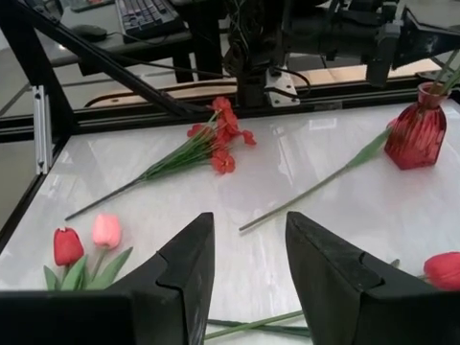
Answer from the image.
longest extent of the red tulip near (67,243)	4.4 centimeters
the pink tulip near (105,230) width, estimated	3.3 centimeters
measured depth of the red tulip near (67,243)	36.3 centimeters
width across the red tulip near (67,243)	3.1 centimeters
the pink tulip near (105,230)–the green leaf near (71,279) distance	6.7 centimeters
